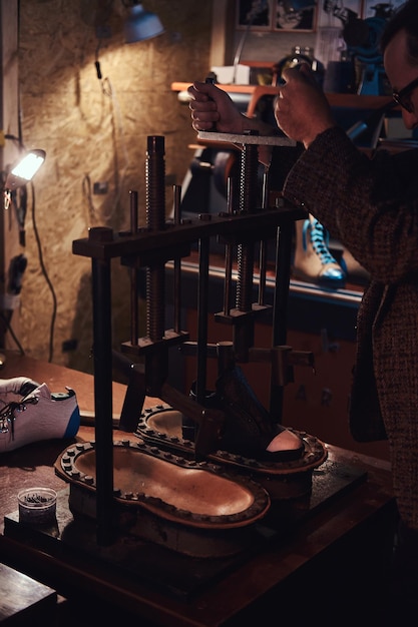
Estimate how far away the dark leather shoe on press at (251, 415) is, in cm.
150.0
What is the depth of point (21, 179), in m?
2.07
